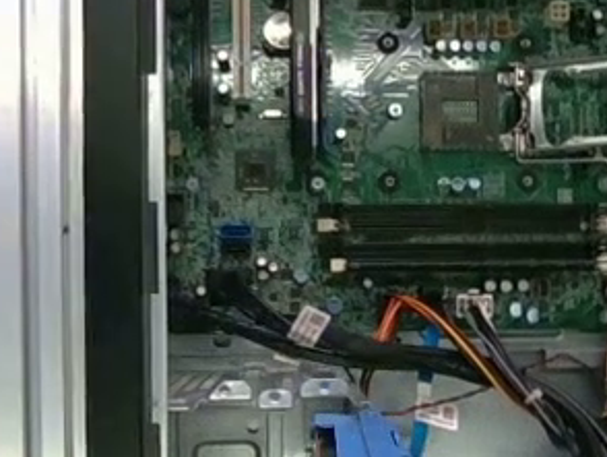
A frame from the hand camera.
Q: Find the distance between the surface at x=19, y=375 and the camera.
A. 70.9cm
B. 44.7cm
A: B
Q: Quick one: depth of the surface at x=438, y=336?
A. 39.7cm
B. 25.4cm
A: A
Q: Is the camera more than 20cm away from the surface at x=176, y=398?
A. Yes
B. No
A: A
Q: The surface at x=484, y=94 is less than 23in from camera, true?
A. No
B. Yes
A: B
